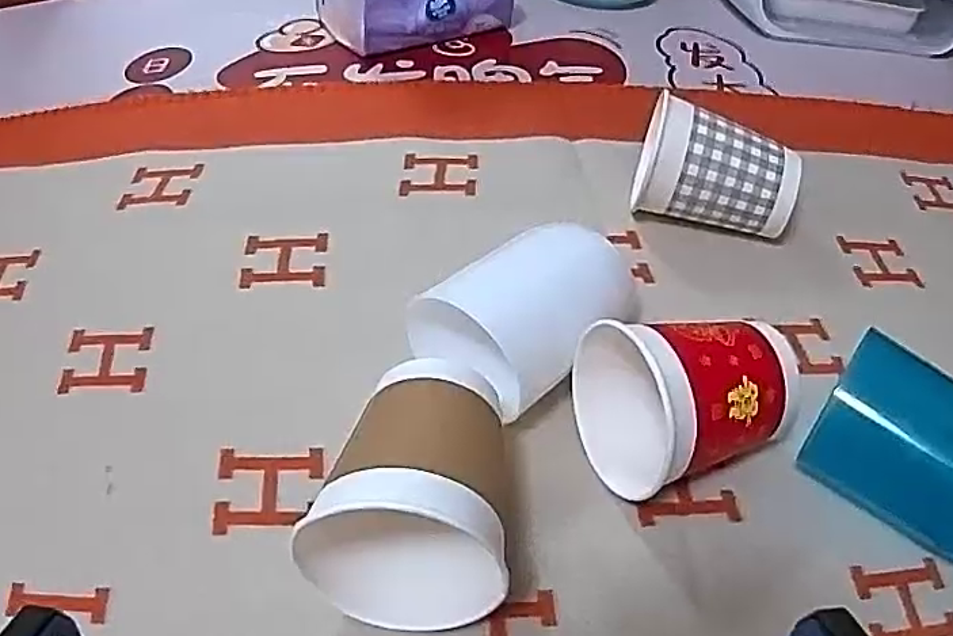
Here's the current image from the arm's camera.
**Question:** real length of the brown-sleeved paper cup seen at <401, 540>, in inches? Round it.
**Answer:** roughly 4 inches

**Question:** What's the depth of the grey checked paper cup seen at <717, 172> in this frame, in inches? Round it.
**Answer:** roughly 16 inches

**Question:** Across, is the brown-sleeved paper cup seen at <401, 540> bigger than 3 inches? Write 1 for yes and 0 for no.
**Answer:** 0

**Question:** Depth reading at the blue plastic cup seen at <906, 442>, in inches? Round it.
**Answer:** roughly 12 inches

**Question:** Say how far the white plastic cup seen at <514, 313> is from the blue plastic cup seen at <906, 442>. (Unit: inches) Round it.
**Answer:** roughly 7 inches

